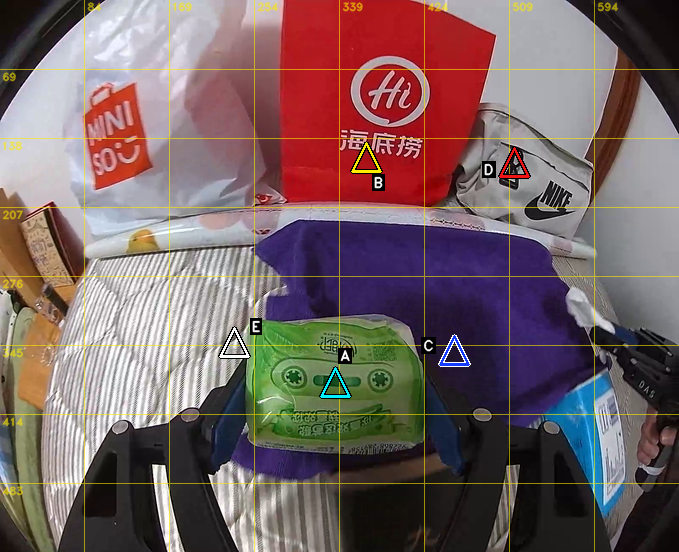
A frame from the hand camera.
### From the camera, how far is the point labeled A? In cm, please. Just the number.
8.3

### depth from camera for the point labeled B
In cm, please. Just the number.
27.0

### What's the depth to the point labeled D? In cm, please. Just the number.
27.2

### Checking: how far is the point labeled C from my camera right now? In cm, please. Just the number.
21.6

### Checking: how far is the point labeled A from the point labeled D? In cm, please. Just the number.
38.6

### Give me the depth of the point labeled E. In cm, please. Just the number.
20.5

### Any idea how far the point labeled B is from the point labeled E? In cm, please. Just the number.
24.2

